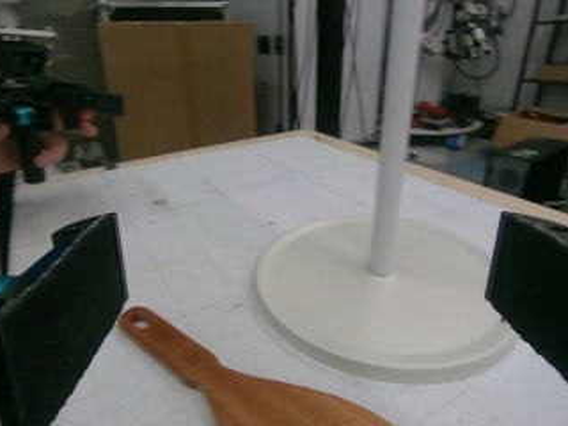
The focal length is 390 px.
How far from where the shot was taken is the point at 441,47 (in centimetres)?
272.7

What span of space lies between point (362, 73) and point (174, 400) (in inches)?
105.67

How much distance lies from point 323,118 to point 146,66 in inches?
36.22

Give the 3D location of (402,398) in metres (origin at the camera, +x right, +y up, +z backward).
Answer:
(0.068, -0.108, -0.227)

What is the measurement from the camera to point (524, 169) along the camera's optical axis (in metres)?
1.54

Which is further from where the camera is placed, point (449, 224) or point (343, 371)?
point (449, 224)

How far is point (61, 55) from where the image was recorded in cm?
217.2

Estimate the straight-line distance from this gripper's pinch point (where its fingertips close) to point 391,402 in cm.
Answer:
16.2

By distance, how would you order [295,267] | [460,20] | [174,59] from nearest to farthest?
[295,267], [174,59], [460,20]

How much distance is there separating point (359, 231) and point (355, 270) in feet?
0.22

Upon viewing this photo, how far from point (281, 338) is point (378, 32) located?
267.7cm

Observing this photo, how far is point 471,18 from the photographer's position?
277.2cm

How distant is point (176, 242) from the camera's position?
39.7cm

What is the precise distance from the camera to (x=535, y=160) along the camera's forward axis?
5.056ft

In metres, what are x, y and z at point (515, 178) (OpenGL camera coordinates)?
(0.921, 0.138, -1.577)

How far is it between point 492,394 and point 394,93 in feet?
0.64

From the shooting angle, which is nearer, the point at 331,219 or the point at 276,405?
the point at 276,405

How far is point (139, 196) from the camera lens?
0.52 meters

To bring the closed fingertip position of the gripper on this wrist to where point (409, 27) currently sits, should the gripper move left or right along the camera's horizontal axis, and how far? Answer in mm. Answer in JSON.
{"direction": "right", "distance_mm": 75}

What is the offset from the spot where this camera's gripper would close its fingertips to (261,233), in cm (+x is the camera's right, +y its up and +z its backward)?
(-2.7, -1.5, -29.8)

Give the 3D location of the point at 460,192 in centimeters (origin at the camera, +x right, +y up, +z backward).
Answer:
(22.2, 2.6, -49.6)

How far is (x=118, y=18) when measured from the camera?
5.985 feet

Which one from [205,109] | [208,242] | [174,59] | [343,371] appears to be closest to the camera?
[343,371]

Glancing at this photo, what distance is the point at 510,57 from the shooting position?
10.160 feet

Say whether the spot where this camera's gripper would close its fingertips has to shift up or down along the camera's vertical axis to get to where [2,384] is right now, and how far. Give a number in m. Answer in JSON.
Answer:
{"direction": "down", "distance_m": 0.017}

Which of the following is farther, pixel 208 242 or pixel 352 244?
pixel 208 242

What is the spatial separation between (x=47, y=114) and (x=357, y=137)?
2602 mm
